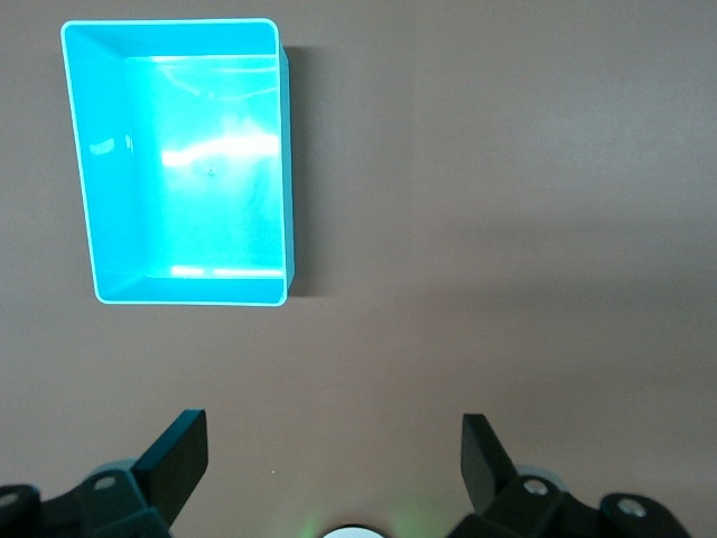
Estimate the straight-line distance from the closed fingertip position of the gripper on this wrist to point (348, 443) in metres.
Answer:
0.55

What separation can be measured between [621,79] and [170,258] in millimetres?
654

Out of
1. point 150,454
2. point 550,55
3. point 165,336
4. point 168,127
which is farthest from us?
point 165,336

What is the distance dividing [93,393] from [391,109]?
0.62 metres

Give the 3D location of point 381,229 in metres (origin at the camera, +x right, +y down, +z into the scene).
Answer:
(0.027, -0.062, 0.602)

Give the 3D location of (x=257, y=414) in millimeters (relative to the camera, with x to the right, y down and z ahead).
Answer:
(-162, 216, 667)

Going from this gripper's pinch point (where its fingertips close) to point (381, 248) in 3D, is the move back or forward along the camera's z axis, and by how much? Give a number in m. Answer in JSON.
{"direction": "forward", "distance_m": 0.444}

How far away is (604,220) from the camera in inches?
23.18

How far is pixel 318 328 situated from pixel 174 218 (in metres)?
0.26

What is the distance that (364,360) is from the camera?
643 mm

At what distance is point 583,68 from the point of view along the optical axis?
0.55 m

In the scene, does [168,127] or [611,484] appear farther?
[611,484]

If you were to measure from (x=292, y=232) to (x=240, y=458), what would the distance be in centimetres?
37.2

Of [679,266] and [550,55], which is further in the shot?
[679,266]

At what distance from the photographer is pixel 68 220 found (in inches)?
24.22

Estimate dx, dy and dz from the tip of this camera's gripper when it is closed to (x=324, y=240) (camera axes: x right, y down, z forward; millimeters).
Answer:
(-42, -109, 444)

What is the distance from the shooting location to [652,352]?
2.048ft

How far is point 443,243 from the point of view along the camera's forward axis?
603 millimetres

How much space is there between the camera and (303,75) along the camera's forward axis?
565mm

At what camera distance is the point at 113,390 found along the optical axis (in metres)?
0.67

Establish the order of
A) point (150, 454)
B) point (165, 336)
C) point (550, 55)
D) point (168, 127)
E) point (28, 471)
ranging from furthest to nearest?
1. point (28, 471)
2. point (165, 336)
3. point (168, 127)
4. point (550, 55)
5. point (150, 454)

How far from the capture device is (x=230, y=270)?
62.5cm

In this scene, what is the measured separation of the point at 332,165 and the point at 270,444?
435 millimetres

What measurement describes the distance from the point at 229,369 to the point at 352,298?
0.714ft

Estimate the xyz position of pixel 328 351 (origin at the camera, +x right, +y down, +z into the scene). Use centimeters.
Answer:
(-4.9, 11.4, 64.2)

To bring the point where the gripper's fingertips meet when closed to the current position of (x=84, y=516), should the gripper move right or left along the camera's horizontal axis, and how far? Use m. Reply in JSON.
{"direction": "left", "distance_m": 0.051}

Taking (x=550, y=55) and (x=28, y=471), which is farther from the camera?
(x=28, y=471)
